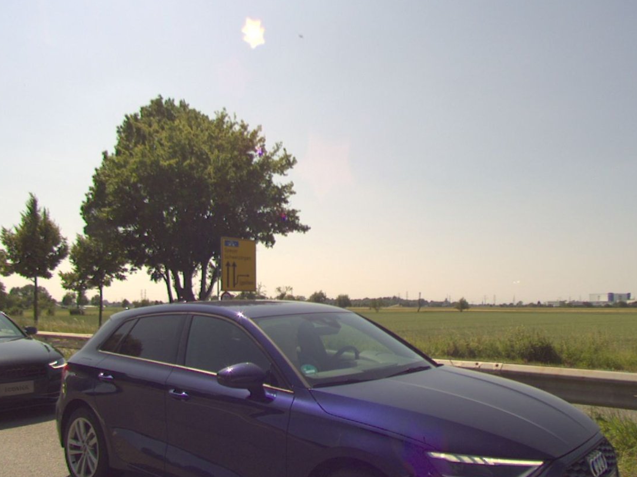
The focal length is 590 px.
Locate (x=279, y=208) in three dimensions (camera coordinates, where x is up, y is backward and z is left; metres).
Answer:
(1.50, -31.15, 2.17)

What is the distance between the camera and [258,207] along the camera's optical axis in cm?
2744

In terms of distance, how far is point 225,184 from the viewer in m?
26.1

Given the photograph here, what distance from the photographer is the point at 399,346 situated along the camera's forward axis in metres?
4.27

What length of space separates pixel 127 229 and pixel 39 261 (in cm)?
1815

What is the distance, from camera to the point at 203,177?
25.7 meters

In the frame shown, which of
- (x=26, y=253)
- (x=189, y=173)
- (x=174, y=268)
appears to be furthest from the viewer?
(x=26, y=253)

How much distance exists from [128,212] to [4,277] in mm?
25332

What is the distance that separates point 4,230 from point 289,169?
29807 millimetres

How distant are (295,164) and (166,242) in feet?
24.8

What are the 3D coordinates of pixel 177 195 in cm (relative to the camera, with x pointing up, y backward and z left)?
(203, -2860, 693)

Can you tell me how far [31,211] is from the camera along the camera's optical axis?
47.7 meters

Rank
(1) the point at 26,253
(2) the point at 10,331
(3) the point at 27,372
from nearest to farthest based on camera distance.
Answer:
(3) the point at 27,372, (2) the point at 10,331, (1) the point at 26,253

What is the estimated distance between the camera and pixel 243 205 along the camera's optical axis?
98.3 ft

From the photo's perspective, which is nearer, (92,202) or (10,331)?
(10,331)

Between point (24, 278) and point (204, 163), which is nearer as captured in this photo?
point (204, 163)

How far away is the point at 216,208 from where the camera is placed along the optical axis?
28386 millimetres

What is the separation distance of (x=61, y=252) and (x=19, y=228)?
12.2 ft

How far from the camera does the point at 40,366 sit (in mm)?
7278

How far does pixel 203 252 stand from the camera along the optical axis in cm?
2882

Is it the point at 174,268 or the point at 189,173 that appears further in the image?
the point at 174,268

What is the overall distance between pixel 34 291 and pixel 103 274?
10369 mm

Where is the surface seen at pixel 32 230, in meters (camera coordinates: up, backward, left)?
(0.61, -46.32, 22.92)
